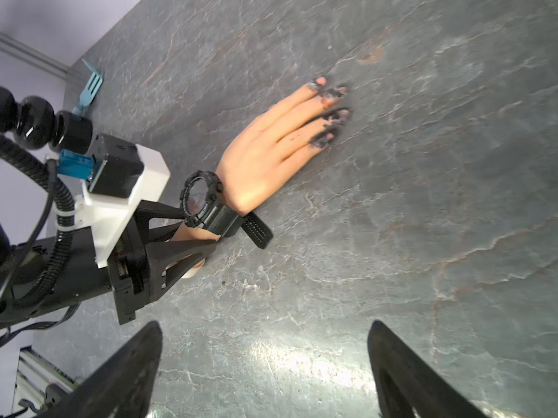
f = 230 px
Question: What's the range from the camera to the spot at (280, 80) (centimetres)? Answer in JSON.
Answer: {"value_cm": 26.5}

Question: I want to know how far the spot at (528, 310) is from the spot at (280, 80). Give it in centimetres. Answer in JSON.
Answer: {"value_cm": 27.1}

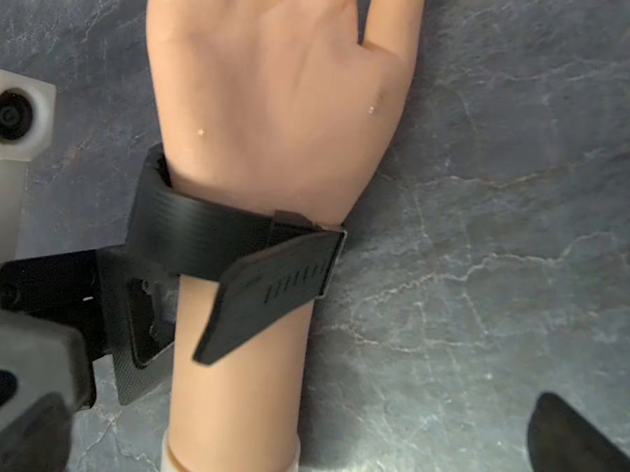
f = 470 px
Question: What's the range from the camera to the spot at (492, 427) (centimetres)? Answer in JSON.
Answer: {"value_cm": 15.3}

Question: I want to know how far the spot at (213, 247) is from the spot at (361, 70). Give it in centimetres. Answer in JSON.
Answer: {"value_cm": 6.9}

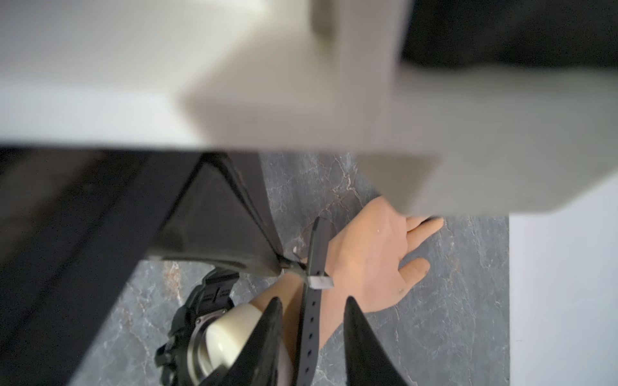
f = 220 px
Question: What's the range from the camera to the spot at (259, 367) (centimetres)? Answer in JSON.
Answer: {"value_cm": 6.1}

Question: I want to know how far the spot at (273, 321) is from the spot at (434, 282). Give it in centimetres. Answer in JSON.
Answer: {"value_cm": 24.7}

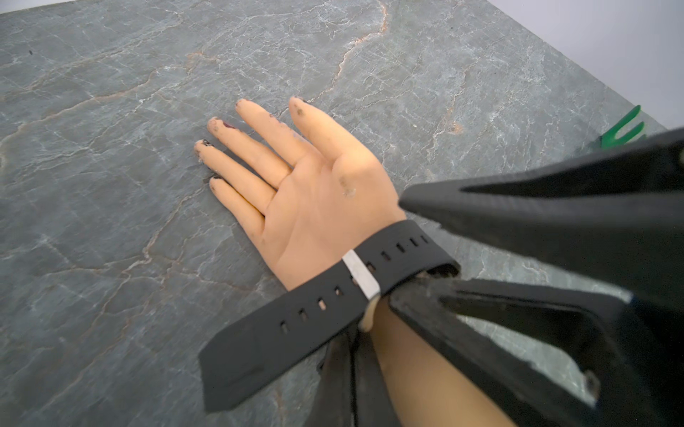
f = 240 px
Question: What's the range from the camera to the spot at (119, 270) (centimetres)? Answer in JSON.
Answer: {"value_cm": 13.4}

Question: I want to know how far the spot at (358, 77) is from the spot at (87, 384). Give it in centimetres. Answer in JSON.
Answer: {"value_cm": 28.3}

